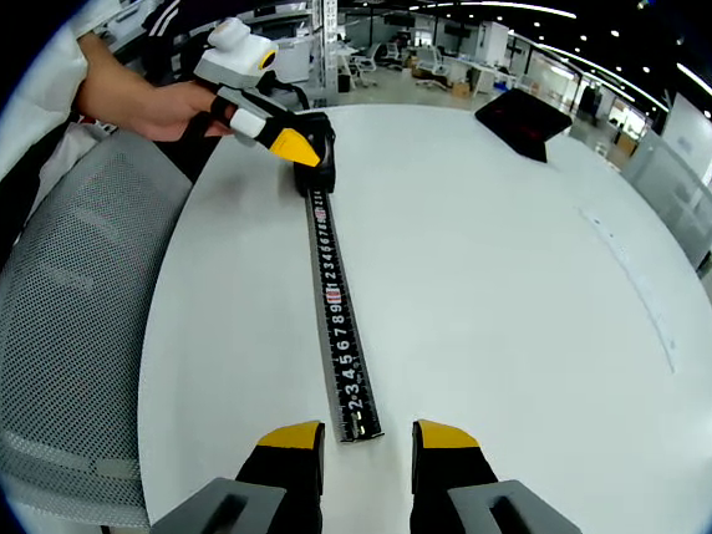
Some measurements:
(1) Can you tell how far the spot at [240, 341] is from the camera? Answer in centimeters.
Solution: Depth: 18.0 centimetres.
(2) Which is more close to camera, the spot at [360, 283] or the spot at [493, 436]?
Solution: The closer one is the spot at [493, 436].
(3) how far the spot at [240, 341] from the spot at [230, 217]
Answer in centimeters.
Solution: I'd say 15.7 centimetres.
